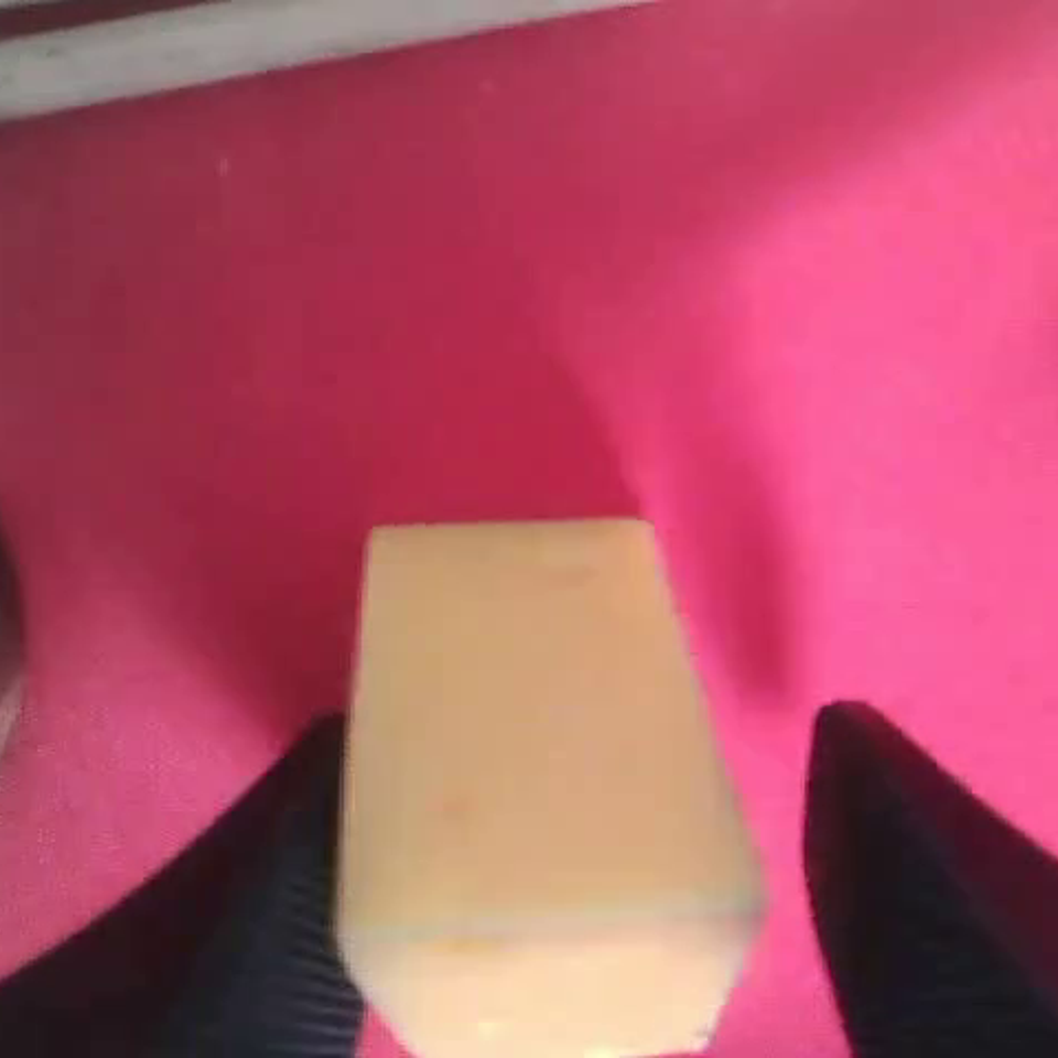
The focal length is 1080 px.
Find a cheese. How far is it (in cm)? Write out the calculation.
Position in the image: (552, 893)
Edge pixels: (347, 789), (732, 789)
Span in pixels = 732 - 347 = 385 px
Physical span ~ 3.3 cm
Depth = focal length * physical span / span in pixels = 1080 * 3.3 / 385 = 9.3 cm
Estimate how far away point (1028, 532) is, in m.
0.129
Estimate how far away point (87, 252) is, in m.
0.114
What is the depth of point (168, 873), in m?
0.090
